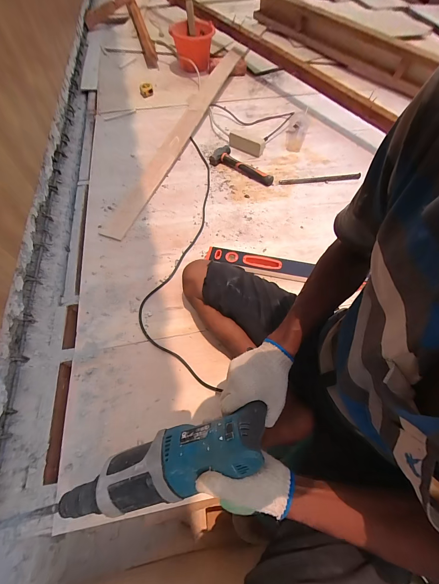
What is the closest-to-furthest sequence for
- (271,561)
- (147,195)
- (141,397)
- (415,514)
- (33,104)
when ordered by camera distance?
(415,514), (271,561), (141,397), (33,104), (147,195)

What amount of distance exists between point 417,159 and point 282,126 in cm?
114.5

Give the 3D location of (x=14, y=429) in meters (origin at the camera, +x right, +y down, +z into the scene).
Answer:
(-0.464, 0.314, 0.585)

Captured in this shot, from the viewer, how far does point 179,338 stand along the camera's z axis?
70.9 centimetres

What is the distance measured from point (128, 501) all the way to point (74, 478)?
26.4 cm

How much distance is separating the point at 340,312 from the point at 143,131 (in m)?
1.07

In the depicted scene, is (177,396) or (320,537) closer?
(320,537)

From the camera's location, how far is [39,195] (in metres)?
0.76

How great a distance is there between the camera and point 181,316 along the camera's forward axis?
29.25 inches

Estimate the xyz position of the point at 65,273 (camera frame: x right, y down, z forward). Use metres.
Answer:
(-0.489, -0.059, 0.833)

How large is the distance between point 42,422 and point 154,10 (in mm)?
1715

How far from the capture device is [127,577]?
0.59 metres

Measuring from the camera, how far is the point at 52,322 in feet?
2.42

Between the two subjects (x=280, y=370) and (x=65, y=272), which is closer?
(x=280, y=370)

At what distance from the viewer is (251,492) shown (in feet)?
1.12

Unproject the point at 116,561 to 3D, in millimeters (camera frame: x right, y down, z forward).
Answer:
(-265, 702, 649)

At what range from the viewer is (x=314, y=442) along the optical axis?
19.40 inches

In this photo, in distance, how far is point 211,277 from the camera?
0.63 m

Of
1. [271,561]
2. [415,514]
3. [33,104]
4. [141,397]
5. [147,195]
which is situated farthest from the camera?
[147,195]

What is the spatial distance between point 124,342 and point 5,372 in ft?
0.82

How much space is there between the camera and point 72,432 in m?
0.58

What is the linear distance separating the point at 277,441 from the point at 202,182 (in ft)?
2.95

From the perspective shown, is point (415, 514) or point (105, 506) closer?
point (415, 514)
